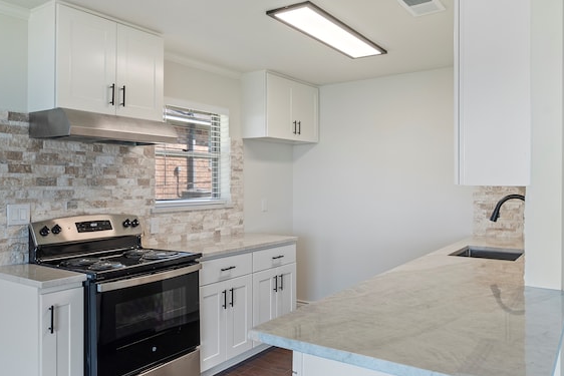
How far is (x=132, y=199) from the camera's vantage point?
326 cm

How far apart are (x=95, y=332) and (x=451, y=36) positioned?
2.86m

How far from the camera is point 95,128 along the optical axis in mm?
2551

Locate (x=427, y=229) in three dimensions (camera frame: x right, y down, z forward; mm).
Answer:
(1321, 375, 4100)

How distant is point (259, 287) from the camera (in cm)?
356

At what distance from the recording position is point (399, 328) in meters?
1.32

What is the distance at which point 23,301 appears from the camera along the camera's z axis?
2.26 metres

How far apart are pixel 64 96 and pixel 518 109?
227 centimetres

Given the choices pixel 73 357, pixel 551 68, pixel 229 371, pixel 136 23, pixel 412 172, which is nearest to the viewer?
pixel 551 68

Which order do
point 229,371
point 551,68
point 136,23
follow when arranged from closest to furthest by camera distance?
point 551,68
point 136,23
point 229,371

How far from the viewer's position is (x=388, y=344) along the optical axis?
3.93 feet

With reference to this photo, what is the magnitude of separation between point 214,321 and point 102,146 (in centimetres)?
141

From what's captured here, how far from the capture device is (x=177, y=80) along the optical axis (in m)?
3.60

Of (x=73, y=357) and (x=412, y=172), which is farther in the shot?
(x=412, y=172)

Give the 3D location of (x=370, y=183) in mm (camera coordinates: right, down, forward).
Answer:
(874, -39, 4441)

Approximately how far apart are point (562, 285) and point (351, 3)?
1771 millimetres

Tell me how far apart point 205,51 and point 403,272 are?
7.44 ft

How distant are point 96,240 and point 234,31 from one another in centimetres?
162

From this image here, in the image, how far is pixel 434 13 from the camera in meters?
2.66

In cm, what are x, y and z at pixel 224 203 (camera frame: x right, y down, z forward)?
(-51, 13, 406)

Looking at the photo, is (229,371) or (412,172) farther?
(412,172)

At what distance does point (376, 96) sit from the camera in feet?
14.4
